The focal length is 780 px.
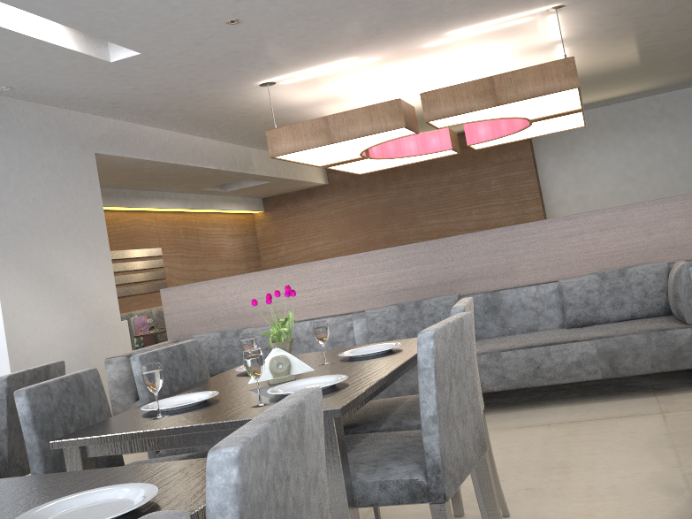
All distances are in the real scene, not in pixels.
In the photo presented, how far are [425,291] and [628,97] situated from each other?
657 cm

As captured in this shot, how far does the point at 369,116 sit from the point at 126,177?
9.65 ft

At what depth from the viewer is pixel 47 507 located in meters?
1.24

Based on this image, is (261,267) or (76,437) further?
(261,267)

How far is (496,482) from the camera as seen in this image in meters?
2.70

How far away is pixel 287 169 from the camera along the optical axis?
1012 centimetres

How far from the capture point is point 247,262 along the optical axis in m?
11.5

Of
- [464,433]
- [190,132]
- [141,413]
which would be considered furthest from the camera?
[190,132]

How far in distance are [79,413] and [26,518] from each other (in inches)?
45.8

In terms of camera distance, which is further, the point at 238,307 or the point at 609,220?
the point at 238,307

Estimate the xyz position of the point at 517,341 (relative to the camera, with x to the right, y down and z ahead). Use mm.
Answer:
(970, 463, 4454)

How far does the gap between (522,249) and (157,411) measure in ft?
11.2

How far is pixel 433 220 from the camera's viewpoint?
11.1m

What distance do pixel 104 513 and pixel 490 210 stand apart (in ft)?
32.9

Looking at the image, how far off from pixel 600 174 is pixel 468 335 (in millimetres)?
9471

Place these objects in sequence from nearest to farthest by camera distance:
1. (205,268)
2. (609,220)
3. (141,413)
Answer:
(141,413), (609,220), (205,268)

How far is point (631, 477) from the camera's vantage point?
2889 mm

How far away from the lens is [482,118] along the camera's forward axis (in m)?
6.21

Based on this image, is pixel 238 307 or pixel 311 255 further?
pixel 311 255

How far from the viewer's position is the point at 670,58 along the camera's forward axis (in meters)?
8.19

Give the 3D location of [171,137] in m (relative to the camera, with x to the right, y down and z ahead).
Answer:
(-1.67, -1.17, 7.40)

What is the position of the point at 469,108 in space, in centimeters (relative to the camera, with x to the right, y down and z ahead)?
(91, -112, 573)

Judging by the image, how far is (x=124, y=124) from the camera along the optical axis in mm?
6681
